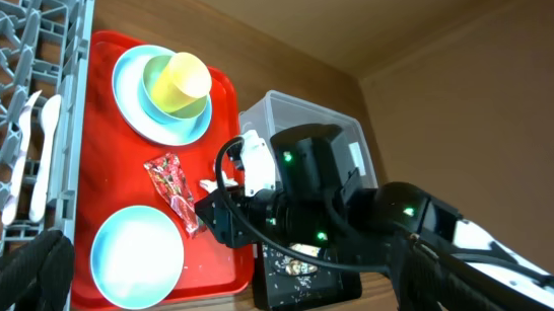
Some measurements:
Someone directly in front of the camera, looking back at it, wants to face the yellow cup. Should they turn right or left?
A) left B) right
B) right
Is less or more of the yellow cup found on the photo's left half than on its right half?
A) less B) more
B) more
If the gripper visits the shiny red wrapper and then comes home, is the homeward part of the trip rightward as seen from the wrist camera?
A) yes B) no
A) yes
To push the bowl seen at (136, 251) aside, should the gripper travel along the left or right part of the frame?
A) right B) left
B) left
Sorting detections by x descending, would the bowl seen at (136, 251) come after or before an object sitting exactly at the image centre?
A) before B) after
B) after
